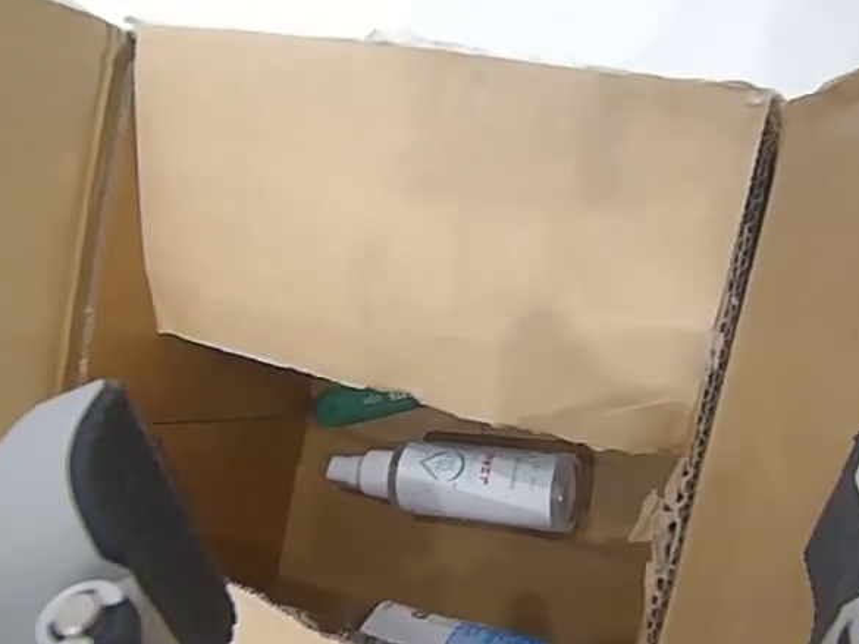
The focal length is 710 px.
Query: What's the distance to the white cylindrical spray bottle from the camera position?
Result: Approximately 0.349 meters
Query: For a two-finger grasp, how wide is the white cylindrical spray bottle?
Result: Approximately 0.040 meters
